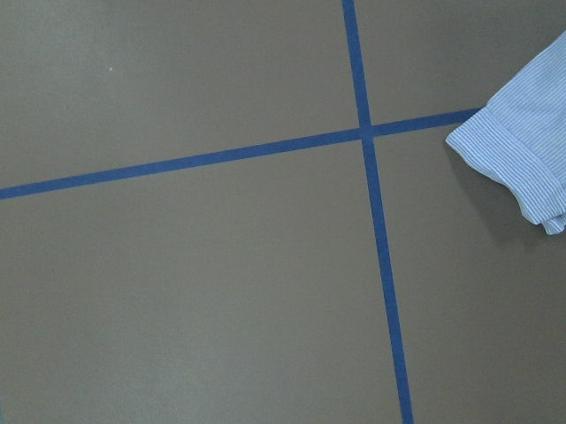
**Please report the distance between the lens and the surface at column 409, row 332. Reply in plain English.**
Maybe 36.0 centimeters.

**How long would a straight line from the surface at column 234, row 382 to the surface at column 107, row 49 be? Reply in plain English.**
I get 32.9 centimeters.

**What's the depth of the surface at column 326, row 102 in this frame? Reply in plain English.**
Depth: 35.7 centimeters.

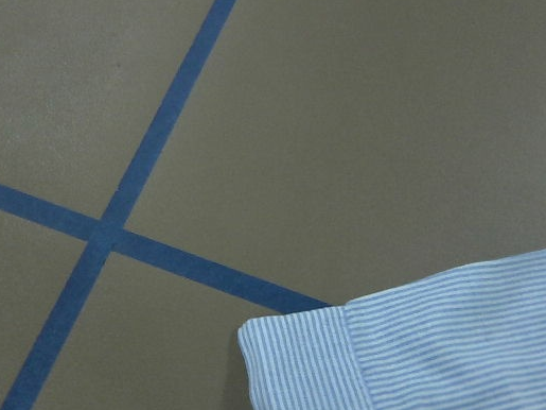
**Please report the distance between the lens and the surface at column 231, row 363. Reply in plain English.**
Maybe 18.1 centimeters.

**How long would a straight line from the surface at column 183, row 7 to the surface at column 354, row 389 be? Reply in plain English.**
I get 19.5 centimeters.

**What's the depth of the surface at column 183, row 7 in this frame? Reply in plain English.**
Depth: 24.9 centimeters.

